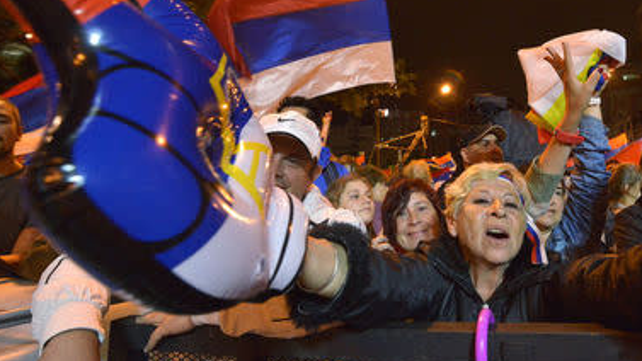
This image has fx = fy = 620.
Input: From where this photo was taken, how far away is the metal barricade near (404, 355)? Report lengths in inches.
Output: 48.0
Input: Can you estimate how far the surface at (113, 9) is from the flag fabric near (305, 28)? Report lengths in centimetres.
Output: 248.1
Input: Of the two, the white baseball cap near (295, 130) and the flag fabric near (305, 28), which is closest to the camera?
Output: white baseball cap
